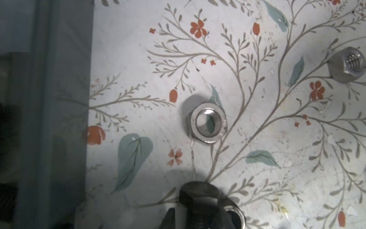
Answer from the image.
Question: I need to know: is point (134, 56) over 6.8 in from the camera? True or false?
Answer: False.

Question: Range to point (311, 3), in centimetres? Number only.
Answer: 14.6

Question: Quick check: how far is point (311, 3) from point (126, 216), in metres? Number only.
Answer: 0.214

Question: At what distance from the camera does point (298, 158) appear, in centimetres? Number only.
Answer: 12.1

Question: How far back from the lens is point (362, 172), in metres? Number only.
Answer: 0.127

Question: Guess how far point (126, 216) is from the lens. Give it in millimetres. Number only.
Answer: 100

